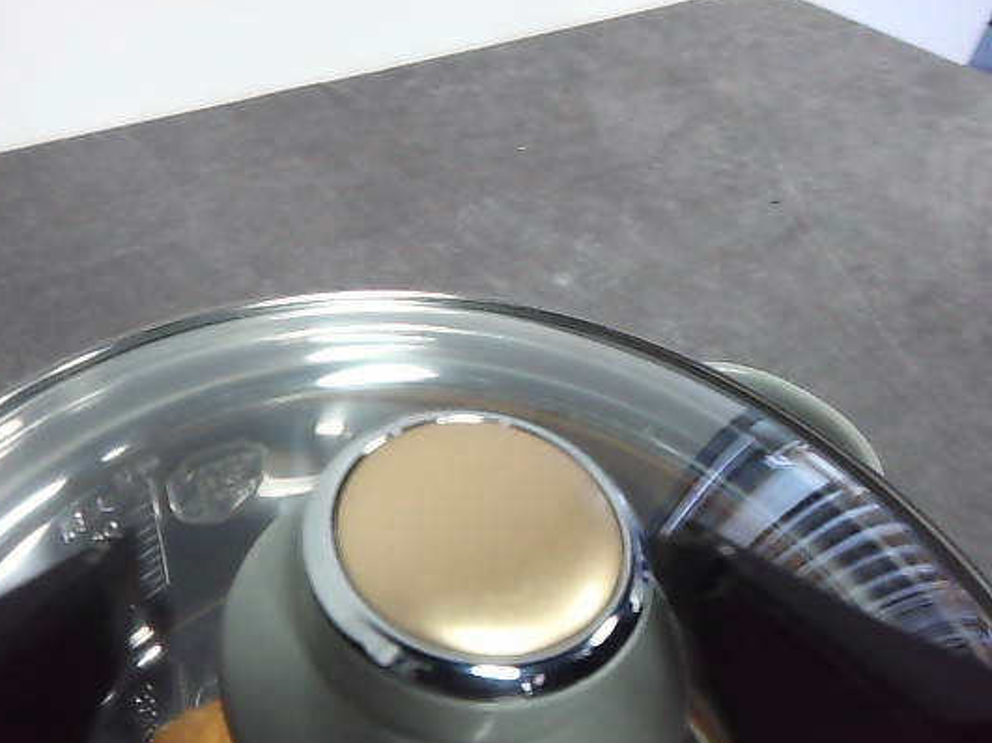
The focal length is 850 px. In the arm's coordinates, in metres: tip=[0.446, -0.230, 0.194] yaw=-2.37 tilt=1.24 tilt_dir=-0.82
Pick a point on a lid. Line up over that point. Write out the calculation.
Lid: pixel (193, 432)
Where the gripper would land: (407, 553)
Error right in the picture: about -0.053 m
Error up in the picture: about 0.074 m
Picture right, in the arm's axes = (cos(yaw), sin(yaw)) = (cos(-2.37), sin(-2.37)) = (-0.717, -0.697)
Picture up, in the arm's axes = (-sin(yaw), cos(yaw)) = (0.697, -0.717)
Move = error right * picture right + error up * picture up = -0.053 * (-0.717, -0.697) + 0.074 * (0.697, -0.717) = (0.090, -0.016) m
New position = tip + move = (0.446, -0.230) + (0.090, -0.016) = (0.536, -0.246) m
Distance to move = sqrt(0.090^2 + (-0.016)^2) = 0.091 m
Lined up before moving (within 0.02 m)? 0.091 >= 0.02, so no
